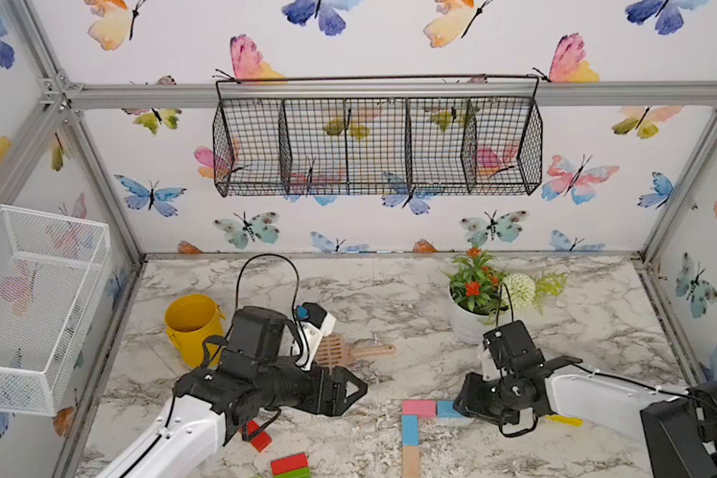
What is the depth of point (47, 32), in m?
0.889
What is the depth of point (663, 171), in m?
1.096
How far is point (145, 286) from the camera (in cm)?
118.7
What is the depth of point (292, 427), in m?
0.970
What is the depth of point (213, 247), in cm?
126.2
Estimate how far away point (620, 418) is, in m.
0.588
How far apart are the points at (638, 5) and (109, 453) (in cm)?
115.1
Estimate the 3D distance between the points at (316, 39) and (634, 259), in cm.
85.9
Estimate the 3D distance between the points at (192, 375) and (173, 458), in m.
0.120
